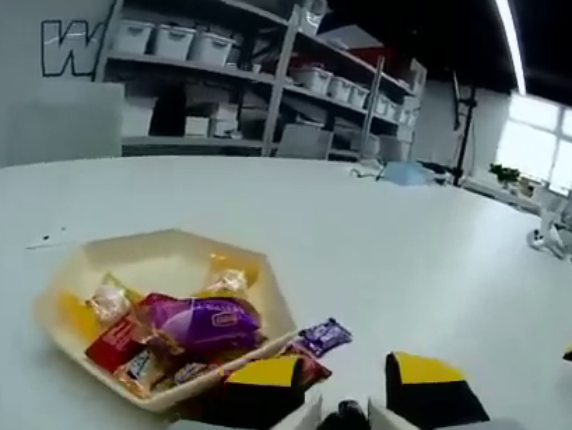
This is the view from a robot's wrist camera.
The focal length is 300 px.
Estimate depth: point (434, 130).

184.7 inches

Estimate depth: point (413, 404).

2.4 inches

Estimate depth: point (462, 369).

7.4 inches

